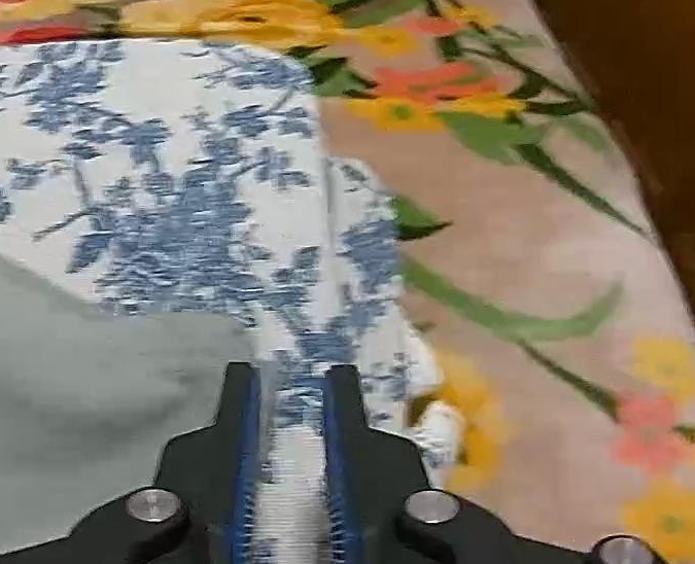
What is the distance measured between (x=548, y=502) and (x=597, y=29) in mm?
1508

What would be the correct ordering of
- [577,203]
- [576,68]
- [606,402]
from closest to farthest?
[606,402] → [577,203] → [576,68]

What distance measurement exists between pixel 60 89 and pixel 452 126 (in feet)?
1.765

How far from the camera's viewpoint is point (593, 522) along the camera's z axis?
41.5 cm

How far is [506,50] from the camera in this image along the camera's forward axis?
905 millimetres

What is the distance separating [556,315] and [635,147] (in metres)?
1.116

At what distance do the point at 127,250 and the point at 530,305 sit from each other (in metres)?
0.414

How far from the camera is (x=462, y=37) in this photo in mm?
921

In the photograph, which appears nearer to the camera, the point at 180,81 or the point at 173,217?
the point at 173,217

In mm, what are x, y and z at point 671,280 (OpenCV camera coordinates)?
(316, 3, 589)

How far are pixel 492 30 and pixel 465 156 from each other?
395 millimetres

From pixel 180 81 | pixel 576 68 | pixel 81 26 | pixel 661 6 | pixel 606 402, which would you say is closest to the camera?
pixel 180 81

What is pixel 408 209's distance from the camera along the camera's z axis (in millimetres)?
610

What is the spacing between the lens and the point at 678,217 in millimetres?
1316

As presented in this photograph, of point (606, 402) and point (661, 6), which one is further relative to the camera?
point (661, 6)

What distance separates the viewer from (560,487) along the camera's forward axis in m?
0.432

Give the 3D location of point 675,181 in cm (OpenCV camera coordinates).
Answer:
(73.0, -20.8, 132.0)

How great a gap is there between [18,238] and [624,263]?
1.794 feet

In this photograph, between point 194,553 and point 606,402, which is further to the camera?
point 606,402

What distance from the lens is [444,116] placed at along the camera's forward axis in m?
0.738

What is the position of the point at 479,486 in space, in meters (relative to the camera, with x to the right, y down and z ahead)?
(0.090, 0.138, 0.426)

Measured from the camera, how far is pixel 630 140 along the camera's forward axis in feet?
4.852

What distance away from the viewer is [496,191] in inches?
25.24
